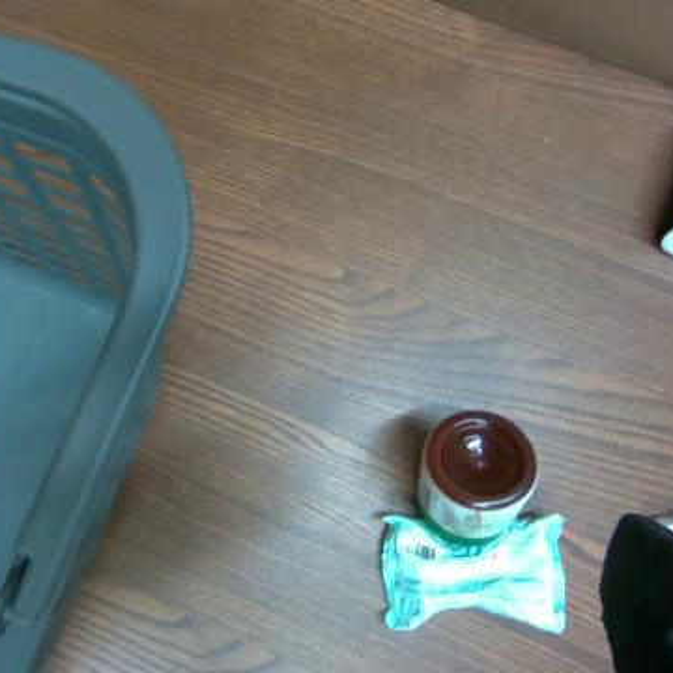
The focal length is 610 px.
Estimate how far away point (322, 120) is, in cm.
50.2
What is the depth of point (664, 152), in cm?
49.2
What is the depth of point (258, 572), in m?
0.440
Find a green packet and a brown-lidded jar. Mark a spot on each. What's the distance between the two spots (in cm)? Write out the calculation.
Green packet: pixel (500, 576), depth ≈ 40.9 cm
Brown-lidded jar: pixel (479, 455), depth ≈ 36.8 cm
Gap across the image ≈ 9.5 cm
Depth gap = 40.9 - 36.8 = 4.1 cm
Distance = √(gap across the image² + depth gap²) = √(9.5² + 4.1²) = 10.3 cm
